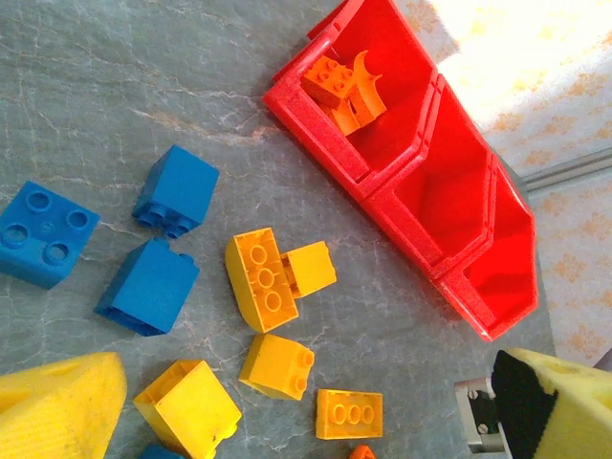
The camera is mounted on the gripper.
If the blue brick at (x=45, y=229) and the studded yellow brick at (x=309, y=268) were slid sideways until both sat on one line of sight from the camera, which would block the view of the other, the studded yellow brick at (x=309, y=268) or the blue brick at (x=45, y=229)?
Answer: the blue brick
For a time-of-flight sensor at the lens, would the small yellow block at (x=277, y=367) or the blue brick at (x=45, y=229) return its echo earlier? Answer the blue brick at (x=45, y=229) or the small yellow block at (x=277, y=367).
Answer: the blue brick
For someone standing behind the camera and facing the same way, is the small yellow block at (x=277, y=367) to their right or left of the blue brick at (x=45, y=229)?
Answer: right
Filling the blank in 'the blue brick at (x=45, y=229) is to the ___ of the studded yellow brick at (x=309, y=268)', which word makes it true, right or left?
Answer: left
